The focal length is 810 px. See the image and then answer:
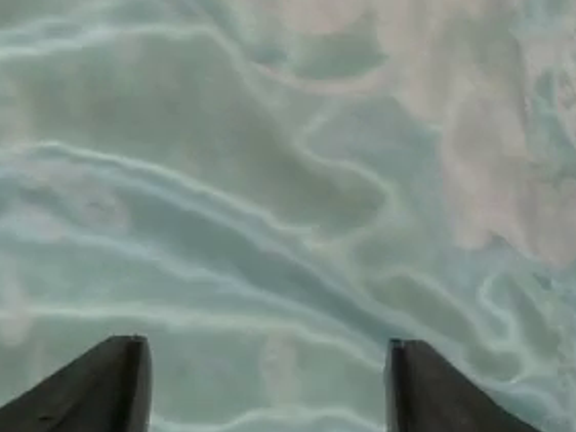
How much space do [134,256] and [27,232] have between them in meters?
0.061

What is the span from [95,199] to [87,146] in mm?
23

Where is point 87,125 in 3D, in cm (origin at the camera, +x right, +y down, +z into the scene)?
(-8.3, -3.7, 33.7)

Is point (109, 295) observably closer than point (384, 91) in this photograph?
No

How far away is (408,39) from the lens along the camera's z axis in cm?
26.9

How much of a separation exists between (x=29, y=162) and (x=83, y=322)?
0.075 metres

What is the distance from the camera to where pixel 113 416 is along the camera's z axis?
130mm

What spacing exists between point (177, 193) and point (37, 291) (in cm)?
9.9

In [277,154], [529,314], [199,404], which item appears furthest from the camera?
[199,404]

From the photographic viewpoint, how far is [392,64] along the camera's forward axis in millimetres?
273

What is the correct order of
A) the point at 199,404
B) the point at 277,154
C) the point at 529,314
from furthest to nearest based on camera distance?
the point at 199,404 > the point at 277,154 > the point at 529,314

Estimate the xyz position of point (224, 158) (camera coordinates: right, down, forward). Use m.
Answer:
(-0.024, -0.022, 0.309)

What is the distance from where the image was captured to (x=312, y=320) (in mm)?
308

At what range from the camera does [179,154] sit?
31.8 centimetres

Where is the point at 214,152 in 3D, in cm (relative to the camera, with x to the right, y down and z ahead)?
(-2.8, -2.4, 31.1)

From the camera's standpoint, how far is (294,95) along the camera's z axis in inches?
11.49

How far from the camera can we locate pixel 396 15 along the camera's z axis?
0.883 ft

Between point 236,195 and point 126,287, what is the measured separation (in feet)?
0.242

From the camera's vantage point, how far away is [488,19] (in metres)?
0.257

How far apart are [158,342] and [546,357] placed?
0.162 metres

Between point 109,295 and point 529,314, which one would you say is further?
point 109,295

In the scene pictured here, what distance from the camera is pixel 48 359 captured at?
1.235ft

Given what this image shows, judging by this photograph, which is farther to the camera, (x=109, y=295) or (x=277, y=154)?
(x=109, y=295)
